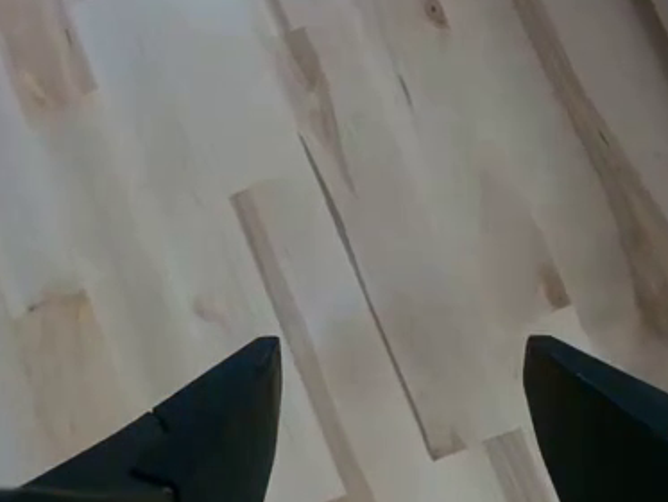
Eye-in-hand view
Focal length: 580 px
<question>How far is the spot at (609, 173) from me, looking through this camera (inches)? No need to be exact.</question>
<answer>10 inches.</answer>
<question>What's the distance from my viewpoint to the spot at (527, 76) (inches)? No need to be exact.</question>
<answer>11 inches.</answer>
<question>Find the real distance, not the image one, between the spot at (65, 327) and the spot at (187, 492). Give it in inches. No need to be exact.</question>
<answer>11 inches.</answer>
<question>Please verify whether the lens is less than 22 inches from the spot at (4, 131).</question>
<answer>Yes.</answer>
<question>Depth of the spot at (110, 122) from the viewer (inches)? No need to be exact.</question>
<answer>12 inches.</answer>
